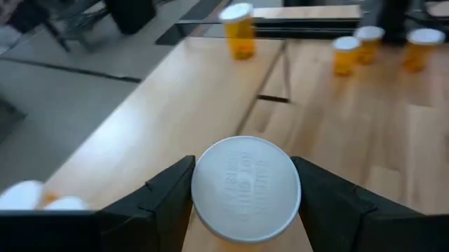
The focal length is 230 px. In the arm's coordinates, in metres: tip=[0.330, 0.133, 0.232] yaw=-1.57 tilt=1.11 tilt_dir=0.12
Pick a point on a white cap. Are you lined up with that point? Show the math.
White cap: pixel (246, 188)
Where the gripper would land if lowered vertically: (247, 167)
Gap right in the picture ≈ 0.001 m
Gap up in the picture ≈ -0.016 m
Picture right, in the arm's axes = (cos(yaw), sin(yaw)) = (cos(-1.57), sin(-1.57)) = (0.001, -1.000)
Picture up, in the arm's axes = (-sin(yaw), cos(yaw)) = (1.000, 0.001)
Move = gap right × picture right + gap up × picture up = 0.001 × (0.001, -1.000) + (-0.016) × (1.000, 0.001) = (-0.016, -0.001) m
New position = tip + move = (0.330, 0.133) + (-0.016, -0.001) = (0.314, 0.132) m
Distance to move = √((-0.016)² + (-0.001)²) = 0.016 m
Lined up (within 0.02 m)? 0.016 < 0.02, so yes
